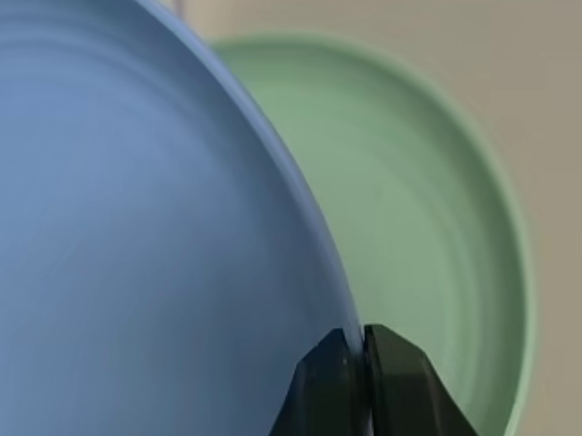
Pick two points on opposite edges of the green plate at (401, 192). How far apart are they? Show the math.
Real span: about 13.0 cm
Edge pixels: (316, 35), (520, 412)
Span in pixels = sqrt((520 - 316)^2 + (412 - 35)^2) = 429 px
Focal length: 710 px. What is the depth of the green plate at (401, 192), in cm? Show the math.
Distance = focal length * real span / span in pixels = 710 * 13.0 / 429 = 21.5 cm
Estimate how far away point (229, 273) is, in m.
0.15
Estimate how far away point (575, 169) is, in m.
0.21
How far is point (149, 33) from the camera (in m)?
0.14
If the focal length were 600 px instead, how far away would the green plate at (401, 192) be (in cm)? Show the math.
Distance = focal length * real span / span in pixels = 600 * 13.0 / 429 = 18.2 cm
